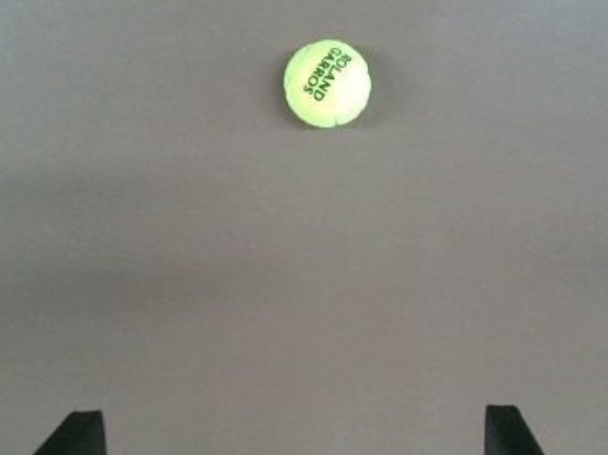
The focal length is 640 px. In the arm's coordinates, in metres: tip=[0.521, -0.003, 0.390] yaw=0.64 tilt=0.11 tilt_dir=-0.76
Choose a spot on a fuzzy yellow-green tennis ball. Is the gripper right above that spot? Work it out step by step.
Fuzzy yellow-green tennis ball: at (325, 81)
Where the gripper would land: (318, 162)
Error right in the picture ≈ 0.008 m
Error up in the picture ≈ 0.071 m
Picture right, in the arm's axes = (cos(yaw), sin(yaw)) = (cos(0.64), sin(0.64)) = (0.802, 0.597)
Picture up, in the arm's axes = (-sin(yaw), cos(yaw)) = (-0.597, 0.802)
Move = error right × picture right + error up × picture up = 0.008 × (0.802, 0.597) + 0.071 × (-0.597, 0.802) = (-0.036, 0.062) m
New position = tip + move = (0.521, -0.003) + (-0.036, 0.062) = (0.485, 0.059) m
Length of the move = √((-0.036)² + 0.062²) = 0.072 m
Lined up (within 0.02 m)? 0.072 ≥ 0.02, so no
